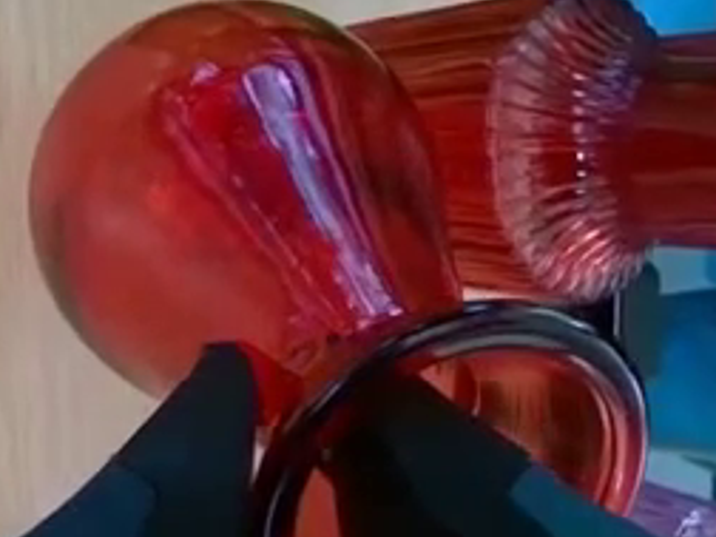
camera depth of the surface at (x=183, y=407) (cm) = 8.4
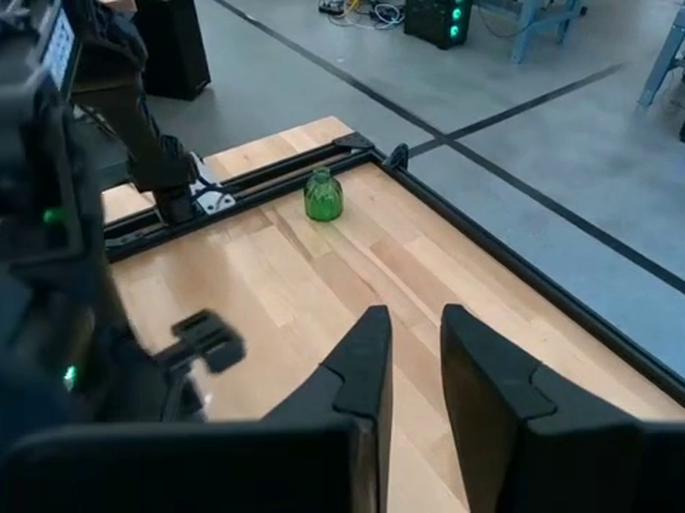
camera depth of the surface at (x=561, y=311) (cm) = 62.6
